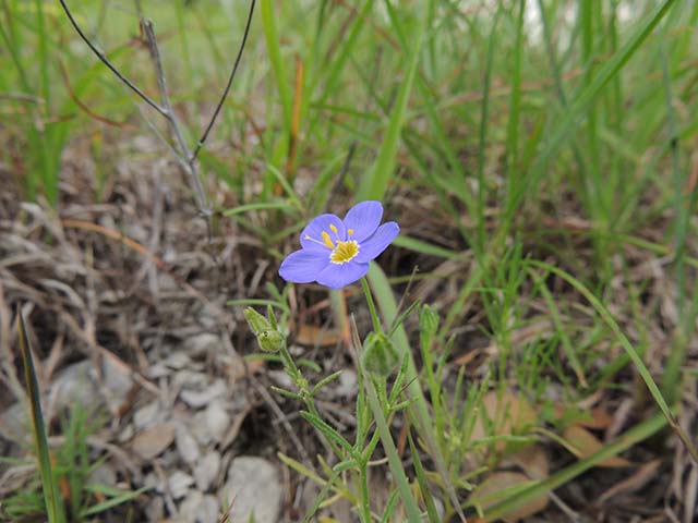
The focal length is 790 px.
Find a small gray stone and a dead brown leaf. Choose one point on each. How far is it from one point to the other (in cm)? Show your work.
Small gray stone: pixel (203, 394), depth ≈ 20.4 cm
Dead brown leaf: pixel (590, 447), depth ≈ 18.7 cm
Gap across the image ≈ 9.5 cm
Depth gap = 20.4 - 18.7 = 1.7 cm
Distance = √(gap across the image² + depth gap²) = √(9.5² + 1.7²) = 9.7 cm
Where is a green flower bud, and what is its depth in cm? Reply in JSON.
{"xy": [428, 327], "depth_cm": 15.7}
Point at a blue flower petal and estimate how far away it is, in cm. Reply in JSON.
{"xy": [341, 274], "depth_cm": 14.3}
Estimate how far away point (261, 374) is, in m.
0.201
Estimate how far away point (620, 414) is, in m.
0.197
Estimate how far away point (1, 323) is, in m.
0.205
